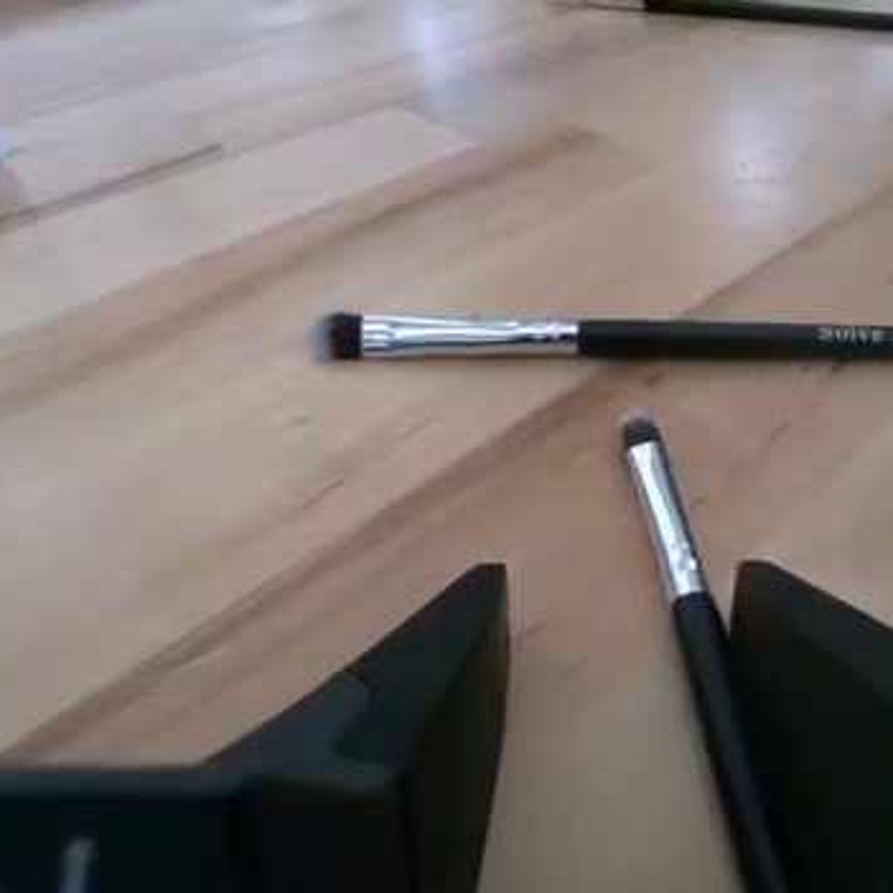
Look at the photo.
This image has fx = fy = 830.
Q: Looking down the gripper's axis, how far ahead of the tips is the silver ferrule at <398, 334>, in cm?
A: 3.9
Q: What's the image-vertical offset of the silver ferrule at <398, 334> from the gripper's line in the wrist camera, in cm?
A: up by 2.9
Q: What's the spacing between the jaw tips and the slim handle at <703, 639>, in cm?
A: 1.4
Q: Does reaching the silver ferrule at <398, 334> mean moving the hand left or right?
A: left
